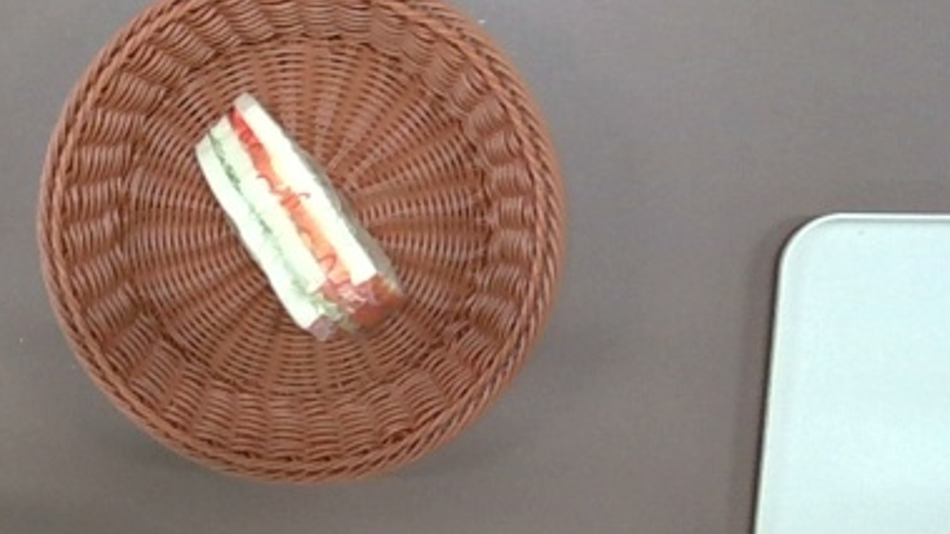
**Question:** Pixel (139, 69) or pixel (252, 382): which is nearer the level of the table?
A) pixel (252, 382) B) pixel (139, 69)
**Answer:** A

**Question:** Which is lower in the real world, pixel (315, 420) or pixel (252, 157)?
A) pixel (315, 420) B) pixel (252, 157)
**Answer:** A

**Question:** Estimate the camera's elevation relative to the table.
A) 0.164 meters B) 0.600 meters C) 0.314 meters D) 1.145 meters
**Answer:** B

